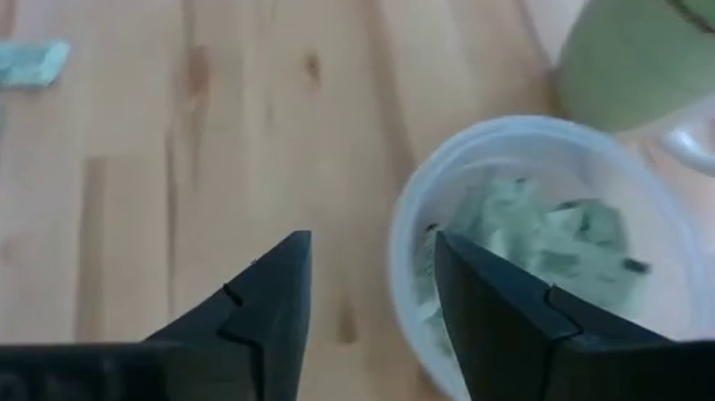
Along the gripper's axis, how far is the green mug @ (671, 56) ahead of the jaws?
Looks like 8.5cm.
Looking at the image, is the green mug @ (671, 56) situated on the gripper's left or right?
Easy: right.
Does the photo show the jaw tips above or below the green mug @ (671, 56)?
The jaw tips appear below the green mug @ (671, 56) in the photo.
